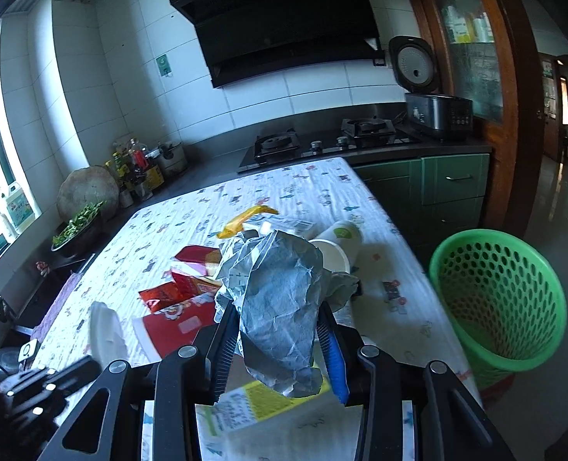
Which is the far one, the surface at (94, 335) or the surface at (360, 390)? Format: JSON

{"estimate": "surface at (94, 335)"}

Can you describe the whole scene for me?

This is a kitchen with a table covered in a white patterned cloth, where a black gripper holds a crumpled silvery-grey item above a pile of wrappers and packaging. Behind the table, a dark counter holds a gas stove, a cooker with its lid up and a group of bottles, with a range hood on the tiled wall above. A green basket with holes stands to the right of the table, near green cabinets and a wooden-framed glass cabinet.

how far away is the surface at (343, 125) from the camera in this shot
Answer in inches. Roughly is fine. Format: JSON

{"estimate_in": 41}

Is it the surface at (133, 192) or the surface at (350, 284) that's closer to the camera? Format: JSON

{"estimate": "surface at (350, 284)"}

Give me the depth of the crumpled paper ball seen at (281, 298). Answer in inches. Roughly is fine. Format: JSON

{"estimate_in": 4}

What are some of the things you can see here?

Crumpled silvery-grey item, red wrappers, green basket, gas stove, rice cooker, bottles, patterned tablecloth

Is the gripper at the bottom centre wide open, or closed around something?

Closed around something

